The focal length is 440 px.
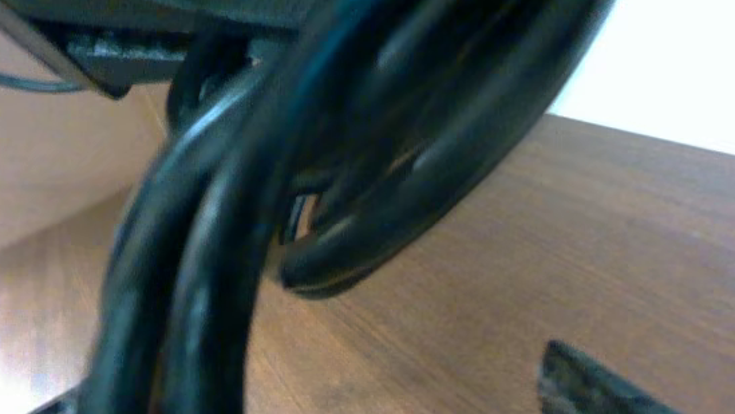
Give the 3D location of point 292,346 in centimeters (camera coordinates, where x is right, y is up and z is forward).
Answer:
(-6.5, -12.0, 37.5)

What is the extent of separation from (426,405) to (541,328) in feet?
0.35

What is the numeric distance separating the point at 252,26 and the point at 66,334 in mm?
493

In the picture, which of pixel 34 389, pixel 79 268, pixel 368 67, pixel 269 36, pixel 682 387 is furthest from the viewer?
pixel 79 268

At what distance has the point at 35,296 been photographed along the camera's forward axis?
0.52 m

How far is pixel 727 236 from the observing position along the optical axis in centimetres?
36.5

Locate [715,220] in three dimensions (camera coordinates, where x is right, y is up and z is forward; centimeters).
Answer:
(30.9, -1.2, 38.2)

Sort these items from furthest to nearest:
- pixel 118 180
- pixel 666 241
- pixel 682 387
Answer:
1. pixel 118 180
2. pixel 666 241
3. pixel 682 387

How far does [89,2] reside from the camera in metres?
0.09

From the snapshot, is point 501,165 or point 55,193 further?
point 55,193

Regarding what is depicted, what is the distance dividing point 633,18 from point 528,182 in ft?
0.67

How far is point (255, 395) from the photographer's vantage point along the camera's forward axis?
13.51 inches

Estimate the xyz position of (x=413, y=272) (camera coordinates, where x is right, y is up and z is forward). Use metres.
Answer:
(0.043, -0.062, 0.415)

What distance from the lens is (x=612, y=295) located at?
0.34 m

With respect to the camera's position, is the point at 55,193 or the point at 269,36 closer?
the point at 269,36

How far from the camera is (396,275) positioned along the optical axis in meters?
0.42

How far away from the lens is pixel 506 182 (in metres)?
0.50

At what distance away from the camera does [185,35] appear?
0.11m

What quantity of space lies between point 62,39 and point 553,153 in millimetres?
516

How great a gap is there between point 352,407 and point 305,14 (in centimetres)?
29.0

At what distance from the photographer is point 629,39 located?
0.47m

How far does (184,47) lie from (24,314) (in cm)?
55.0
